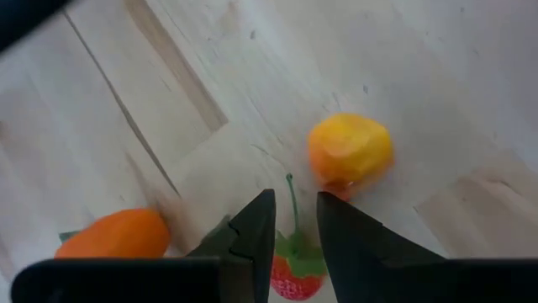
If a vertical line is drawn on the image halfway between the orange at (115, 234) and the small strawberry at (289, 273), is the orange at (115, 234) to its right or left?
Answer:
left
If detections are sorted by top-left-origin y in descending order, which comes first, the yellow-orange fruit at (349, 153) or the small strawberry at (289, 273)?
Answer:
the small strawberry
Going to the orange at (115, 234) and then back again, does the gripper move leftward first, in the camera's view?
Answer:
yes
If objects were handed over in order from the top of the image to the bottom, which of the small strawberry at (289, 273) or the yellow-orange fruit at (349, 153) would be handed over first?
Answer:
the yellow-orange fruit
